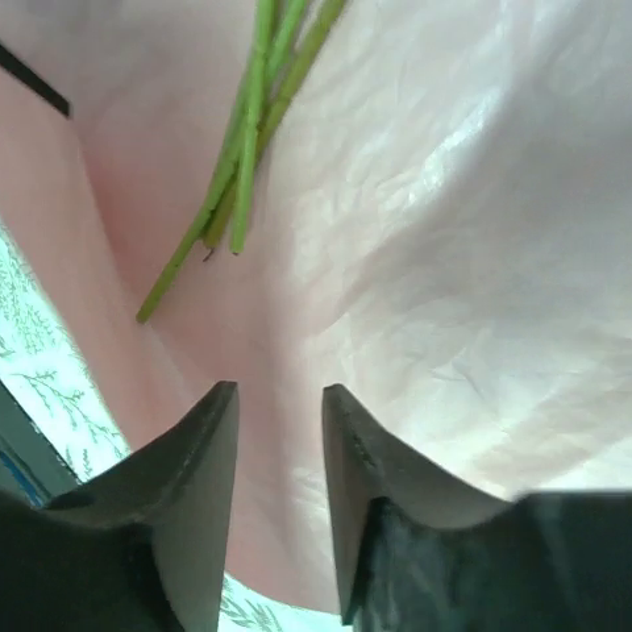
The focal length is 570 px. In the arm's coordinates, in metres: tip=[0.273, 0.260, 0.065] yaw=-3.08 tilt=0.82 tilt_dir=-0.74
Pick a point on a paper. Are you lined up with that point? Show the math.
Paper: at (539, 257)
Where the gripper would land if lowered straight down: (385, 331)
Gap right in the picture ≈ 0.046 m
Gap up in the picture ≈ 0.031 m
Picture right, in the arm's axes = (cos(yaw), sin(yaw)) = (cos(-3.08), sin(-3.08)) = (-0.998, -0.062)
Picture up, in the arm's axes = (-sin(yaw), cos(yaw)) = (0.062, -0.998)
Move = gap right × picture right + gap up × picture up = 0.046 × (-0.998, -0.062) + 0.031 × (0.062, -0.998) = (-0.044, -0.034) m
New position = tip + move = (0.273, 0.260) + (-0.044, -0.034) = (0.229, 0.226) m
Length of the move = √((-0.044)² + (-0.034)²) = 0.056 m
Lined up (within 0.02 m)? 0.056 ≥ 0.02, so no
